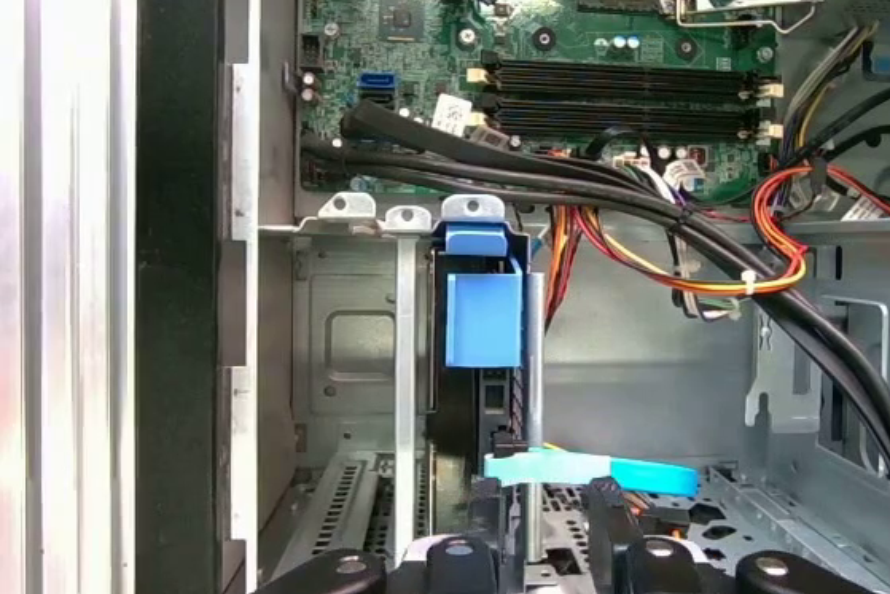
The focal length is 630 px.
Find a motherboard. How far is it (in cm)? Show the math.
Position in the image: (483, 0)
Opposite edges: (301, 18), (773, 32)
Size in the image = √((773 − 301)² + (32 − 18)²) = 472 px
Real size ≈ 24.2 cm
Depth = focal length × real size ÷ size in the image = 630 × 24.2 ÷ 472 = 32.3 cm
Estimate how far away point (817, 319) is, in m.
0.242
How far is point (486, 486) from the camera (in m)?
0.149
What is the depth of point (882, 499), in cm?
25.2
